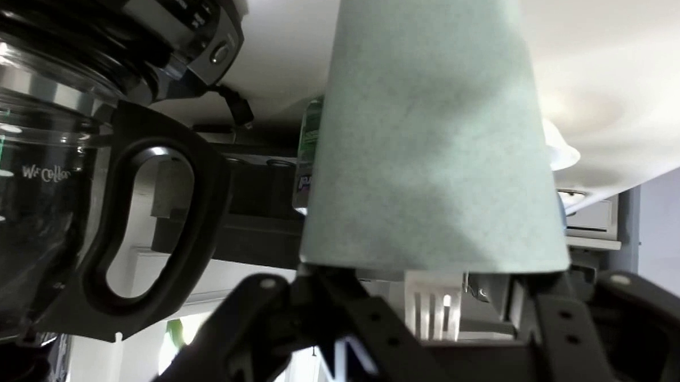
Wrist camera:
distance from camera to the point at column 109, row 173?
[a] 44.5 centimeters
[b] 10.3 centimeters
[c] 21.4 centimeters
c
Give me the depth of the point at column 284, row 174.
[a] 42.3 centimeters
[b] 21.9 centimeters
a
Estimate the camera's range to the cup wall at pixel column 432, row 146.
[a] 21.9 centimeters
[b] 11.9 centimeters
b
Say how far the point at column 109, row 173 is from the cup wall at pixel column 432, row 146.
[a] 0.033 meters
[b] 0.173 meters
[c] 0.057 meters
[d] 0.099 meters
b
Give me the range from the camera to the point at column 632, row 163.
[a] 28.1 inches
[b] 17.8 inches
b
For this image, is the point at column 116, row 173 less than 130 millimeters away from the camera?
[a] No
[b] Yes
a
